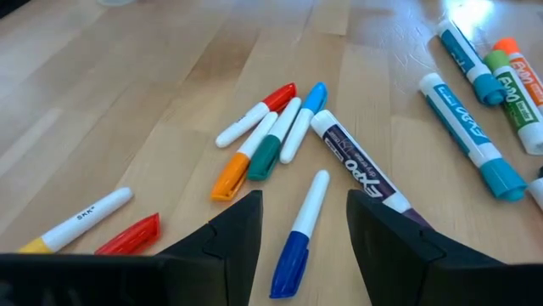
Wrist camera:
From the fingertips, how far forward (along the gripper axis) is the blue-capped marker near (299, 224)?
1.8 inches.
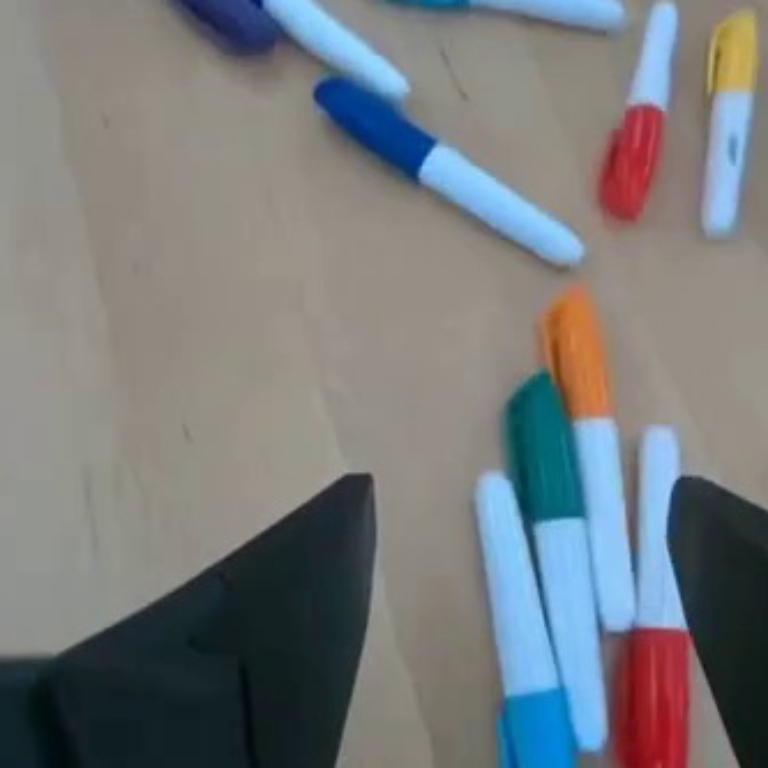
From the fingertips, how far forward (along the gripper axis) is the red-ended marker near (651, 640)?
1.8 inches.
